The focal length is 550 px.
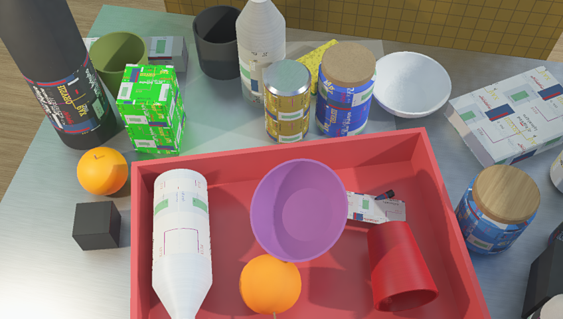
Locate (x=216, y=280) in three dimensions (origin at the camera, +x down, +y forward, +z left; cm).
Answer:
(15.7, 71.8, 8.4)

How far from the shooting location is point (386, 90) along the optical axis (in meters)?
0.886

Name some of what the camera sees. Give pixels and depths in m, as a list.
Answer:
- bowl [299, 210]: 0.702 m
- card [374, 209]: 0.754 m
- jar [344, 89]: 0.743 m
- box [152, 108]: 0.735 m

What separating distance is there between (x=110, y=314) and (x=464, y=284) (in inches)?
17.31

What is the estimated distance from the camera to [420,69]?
0.888m

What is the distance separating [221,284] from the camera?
2.347ft

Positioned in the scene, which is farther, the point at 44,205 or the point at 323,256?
the point at 44,205

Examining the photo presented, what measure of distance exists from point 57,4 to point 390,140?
18.01 inches

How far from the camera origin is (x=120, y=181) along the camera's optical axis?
2.502ft

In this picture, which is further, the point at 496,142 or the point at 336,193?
the point at 496,142

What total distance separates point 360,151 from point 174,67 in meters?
0.344

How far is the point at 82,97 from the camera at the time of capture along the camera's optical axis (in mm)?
748

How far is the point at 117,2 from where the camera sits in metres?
2.303

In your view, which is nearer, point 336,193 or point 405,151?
point 336,193

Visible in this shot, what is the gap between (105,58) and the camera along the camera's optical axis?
0.850 metres

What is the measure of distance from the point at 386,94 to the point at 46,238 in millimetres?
547

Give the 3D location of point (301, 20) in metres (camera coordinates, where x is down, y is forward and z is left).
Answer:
(-0.329, 1.313, -0.047)

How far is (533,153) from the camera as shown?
81.7 cm
